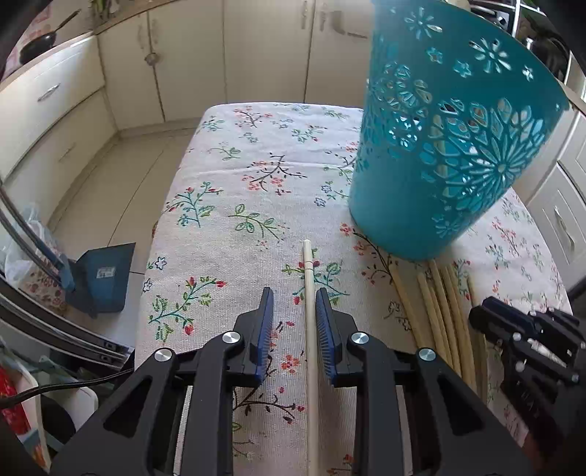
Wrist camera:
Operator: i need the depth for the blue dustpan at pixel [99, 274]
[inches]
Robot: Somewhere near 20.2 inches.
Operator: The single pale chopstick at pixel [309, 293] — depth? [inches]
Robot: 5.2 inches, roughly.
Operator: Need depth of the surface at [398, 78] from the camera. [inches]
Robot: I'd estimate 3.0 inches.
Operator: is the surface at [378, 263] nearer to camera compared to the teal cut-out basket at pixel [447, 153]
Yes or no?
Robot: no
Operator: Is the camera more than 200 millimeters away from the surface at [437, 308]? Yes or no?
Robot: no
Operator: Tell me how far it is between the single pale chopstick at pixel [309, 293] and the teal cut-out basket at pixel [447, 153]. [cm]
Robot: Roughly 10.7 centimeters.
